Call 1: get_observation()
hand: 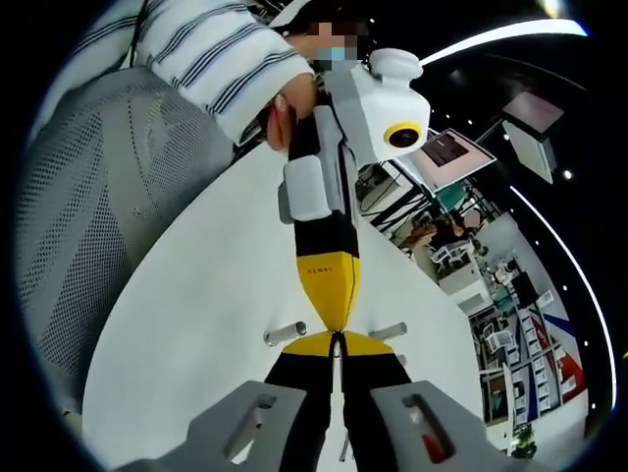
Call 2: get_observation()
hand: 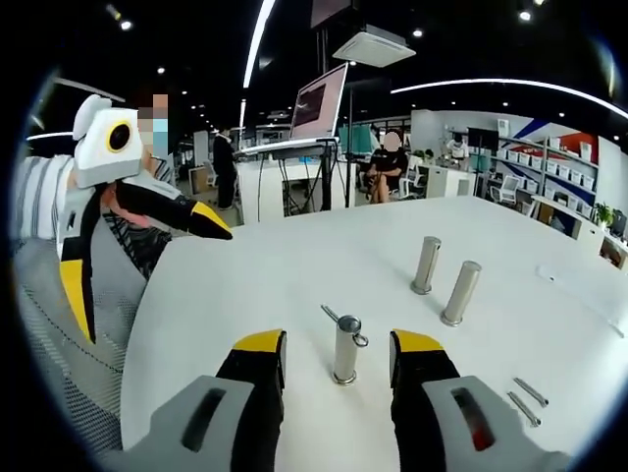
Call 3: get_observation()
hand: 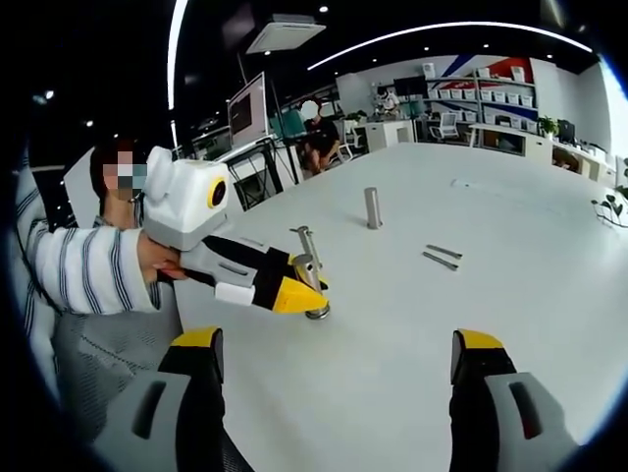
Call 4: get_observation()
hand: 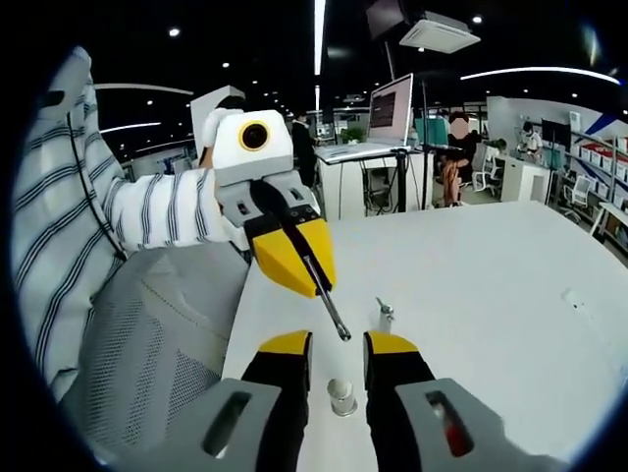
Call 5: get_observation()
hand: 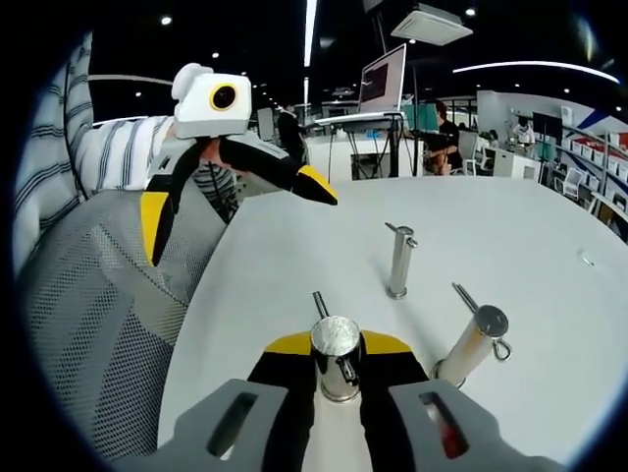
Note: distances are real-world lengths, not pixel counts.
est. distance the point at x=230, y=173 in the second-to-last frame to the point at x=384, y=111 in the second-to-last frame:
27.3 inches
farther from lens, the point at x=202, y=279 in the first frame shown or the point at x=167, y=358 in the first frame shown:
The point at x=202, y=279 in the first frame shown
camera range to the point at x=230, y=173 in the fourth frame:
6.3 inches
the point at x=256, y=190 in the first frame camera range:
12.9 inches
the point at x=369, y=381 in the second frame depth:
5.0 inches
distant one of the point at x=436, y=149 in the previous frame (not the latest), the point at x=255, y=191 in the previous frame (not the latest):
The point at x=436, y=149 in the previous frame (not the latest)
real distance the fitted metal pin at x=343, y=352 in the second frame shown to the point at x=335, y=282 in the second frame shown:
5.3 inches
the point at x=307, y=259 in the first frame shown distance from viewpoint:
4.2 inches
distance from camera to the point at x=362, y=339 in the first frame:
3.9 inches
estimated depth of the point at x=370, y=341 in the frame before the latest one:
3.7 inches
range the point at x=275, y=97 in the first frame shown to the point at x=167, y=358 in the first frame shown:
9.2 inches
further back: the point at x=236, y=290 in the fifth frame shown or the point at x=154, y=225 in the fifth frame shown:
The point at x=236, y=290 in the fifth frame shown
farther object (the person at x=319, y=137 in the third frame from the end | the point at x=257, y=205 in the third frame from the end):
The person at x=319, y=137 in the third frame from the end
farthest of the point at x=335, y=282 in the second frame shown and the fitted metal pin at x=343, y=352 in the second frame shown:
The point at x=335, y=282 in the second frame shown
